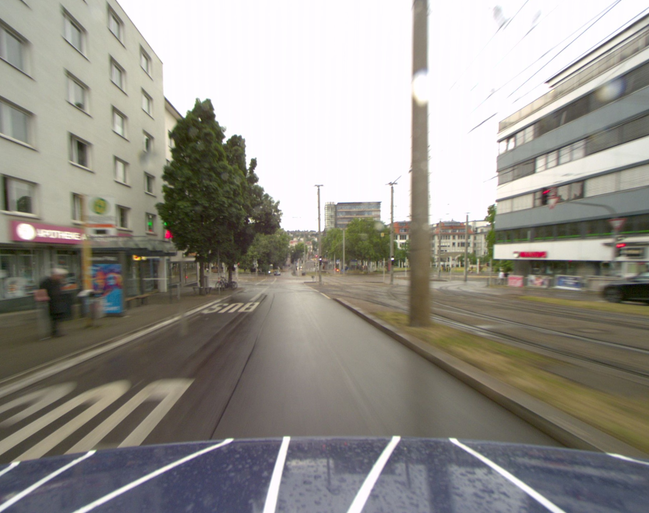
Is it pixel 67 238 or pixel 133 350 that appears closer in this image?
pixel 133 350

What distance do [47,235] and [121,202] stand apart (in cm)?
608

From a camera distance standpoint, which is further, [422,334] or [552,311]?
[552,311]

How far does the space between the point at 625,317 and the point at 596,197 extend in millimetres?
18976

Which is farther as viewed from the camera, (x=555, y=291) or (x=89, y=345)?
(x=555, y=291)

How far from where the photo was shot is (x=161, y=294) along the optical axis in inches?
853

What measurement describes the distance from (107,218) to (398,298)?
15.1 meters

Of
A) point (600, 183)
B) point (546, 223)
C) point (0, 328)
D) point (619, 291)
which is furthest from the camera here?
point (546, 223)

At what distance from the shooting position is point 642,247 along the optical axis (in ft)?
76.1

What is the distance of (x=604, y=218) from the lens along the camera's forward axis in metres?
25.7

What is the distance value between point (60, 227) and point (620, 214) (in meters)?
33.0

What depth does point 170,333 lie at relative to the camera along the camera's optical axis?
8757 millimetres

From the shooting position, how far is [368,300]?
17436mm

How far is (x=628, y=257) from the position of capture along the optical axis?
23.8 metres

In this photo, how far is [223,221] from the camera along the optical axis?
18.8m

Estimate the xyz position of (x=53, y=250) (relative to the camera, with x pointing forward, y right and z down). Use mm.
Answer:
(13050, -12064, -275)

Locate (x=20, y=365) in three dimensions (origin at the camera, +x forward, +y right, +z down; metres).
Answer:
(4.91, -5.27, 1.86)

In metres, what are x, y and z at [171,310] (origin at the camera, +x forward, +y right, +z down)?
(12.64, -6.40, 2.22)

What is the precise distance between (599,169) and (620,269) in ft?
23.9

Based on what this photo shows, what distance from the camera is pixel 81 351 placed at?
232 inches

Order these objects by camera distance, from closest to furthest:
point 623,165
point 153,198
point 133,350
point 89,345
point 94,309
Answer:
point 89,345
point 133,350
point 94,309
point 153,198
point 623,165

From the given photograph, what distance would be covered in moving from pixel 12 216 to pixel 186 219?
7693mm

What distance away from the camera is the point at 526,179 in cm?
3323
